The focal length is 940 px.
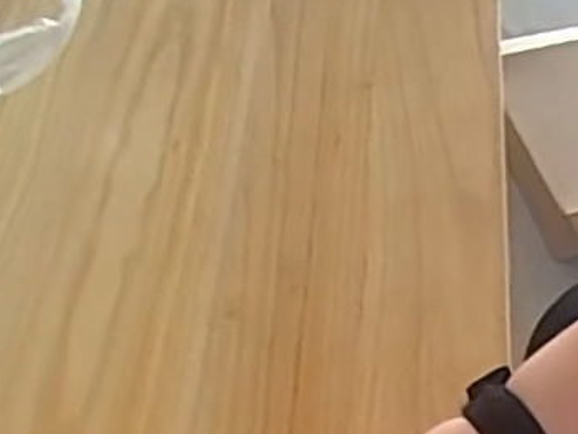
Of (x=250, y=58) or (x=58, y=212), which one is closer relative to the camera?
(x=58, y=212)

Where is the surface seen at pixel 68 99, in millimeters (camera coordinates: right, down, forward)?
(-157, -83, 675)

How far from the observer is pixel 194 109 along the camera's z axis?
2.210ft

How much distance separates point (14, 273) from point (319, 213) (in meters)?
0.195

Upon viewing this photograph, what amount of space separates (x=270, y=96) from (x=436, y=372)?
0.846 feet

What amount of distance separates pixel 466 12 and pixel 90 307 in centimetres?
37.0

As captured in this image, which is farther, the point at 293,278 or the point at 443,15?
the point at 443,15

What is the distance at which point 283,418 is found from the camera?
506 millimetres

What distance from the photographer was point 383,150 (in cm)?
63.9

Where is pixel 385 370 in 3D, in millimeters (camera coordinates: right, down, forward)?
(54, 86, 521)

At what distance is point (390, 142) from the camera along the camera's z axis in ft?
2.116

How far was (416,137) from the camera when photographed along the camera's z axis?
0.647m

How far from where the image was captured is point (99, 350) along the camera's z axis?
21.40 inches

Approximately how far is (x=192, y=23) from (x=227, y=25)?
26 mm

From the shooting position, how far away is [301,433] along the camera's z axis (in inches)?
19.69

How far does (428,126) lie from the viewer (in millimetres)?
654

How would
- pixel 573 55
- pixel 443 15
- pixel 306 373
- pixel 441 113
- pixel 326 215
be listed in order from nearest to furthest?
pixel 306 373 → pixel 326 215 → pixel 441 113 → pixel 443 15 → pixel 573 55

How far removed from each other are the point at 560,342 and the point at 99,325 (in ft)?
0.914

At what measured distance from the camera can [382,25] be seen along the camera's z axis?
0.729m

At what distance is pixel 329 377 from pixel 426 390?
54 mm

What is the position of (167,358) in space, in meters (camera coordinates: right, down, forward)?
(-0.070, 0.082, 0.536)

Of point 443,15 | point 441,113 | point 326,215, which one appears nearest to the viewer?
point 326,215

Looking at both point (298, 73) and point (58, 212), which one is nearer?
point (58, 212)
